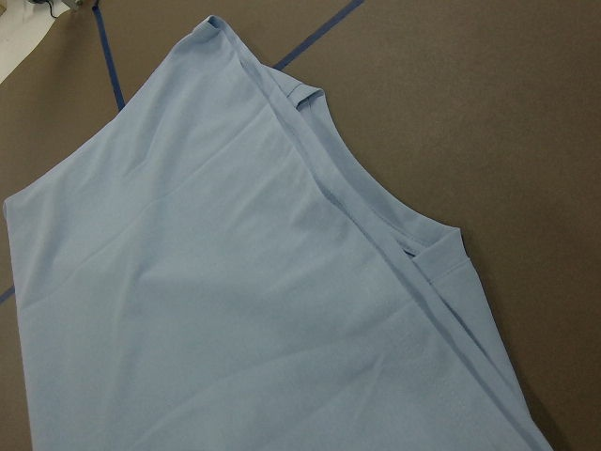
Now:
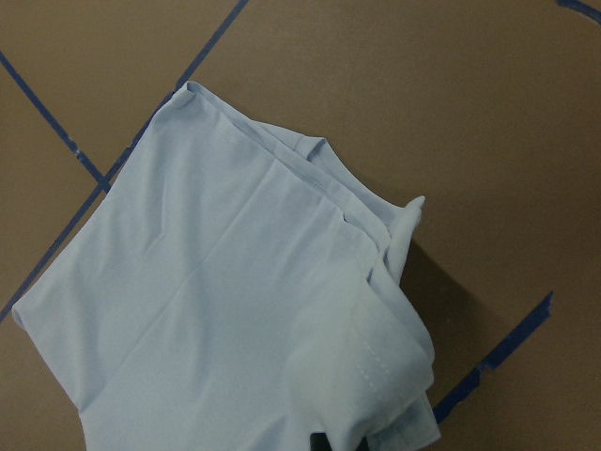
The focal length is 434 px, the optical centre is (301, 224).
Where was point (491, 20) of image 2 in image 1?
out of view
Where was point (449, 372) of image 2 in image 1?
out of view
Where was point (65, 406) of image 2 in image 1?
[22, 423]
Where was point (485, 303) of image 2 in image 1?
out of view
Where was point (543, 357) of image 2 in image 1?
out of view
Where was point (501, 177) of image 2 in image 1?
out of view
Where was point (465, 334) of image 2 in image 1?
out of view
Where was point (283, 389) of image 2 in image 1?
out of view
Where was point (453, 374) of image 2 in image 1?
out of view
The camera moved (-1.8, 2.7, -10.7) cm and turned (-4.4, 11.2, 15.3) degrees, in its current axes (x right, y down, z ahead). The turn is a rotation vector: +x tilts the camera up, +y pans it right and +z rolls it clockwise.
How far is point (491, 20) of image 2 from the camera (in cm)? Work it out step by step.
Match in image 1: out of view, so can't triangulate
Depth ≈ 35.2 cm
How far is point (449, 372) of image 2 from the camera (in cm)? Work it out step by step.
Match in image 1: out of view, so can't triangulate
Depth ≈ 32.2 cm
